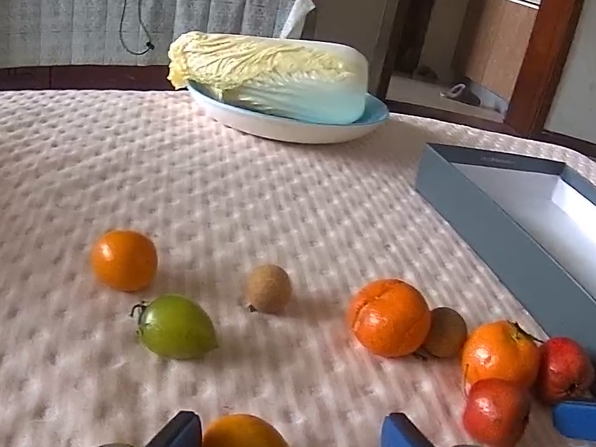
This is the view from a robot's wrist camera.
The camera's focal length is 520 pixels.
**Question:** I'm curious how wide the orange at (389, 313) is. No need to be exact. Answer in a sentence.
**Answer:** To fit around the orange at (389, 313), the fingers should spread 39 millimetres.

**Question:** Looking at the green fruit at (175, 329), how wide is it? No need to be exact. Answer in a sentence.
**Answer:** To fit around the green fruit at (175, 329), the fingers should spread 31 millimetres.

**Question:** In the actual world, the orange at (389, 313) is how far from the green fruit at (175, 329)? No need to be exact. Reply in plain English.
**Answer:** Straight-line distance, the orange at (389, 313) to the green fruit at (175, 329): 96 millimetres.

**Question:** How far does the camera sit from the cabbage? No need to be exact. Answer in a sentence.
**Answer:** Measured from the camera, the cabbage is 454 millimetres away.

**Question:** Measure the straight-line distance from the plate at (245, 120) to the cabbage at (295, 80). No need to be exact. Answer in a sentence.
**Answer:** distance from the plate at (245, 120) to the cabbage at (295, 80) is roughly 73 millimetres

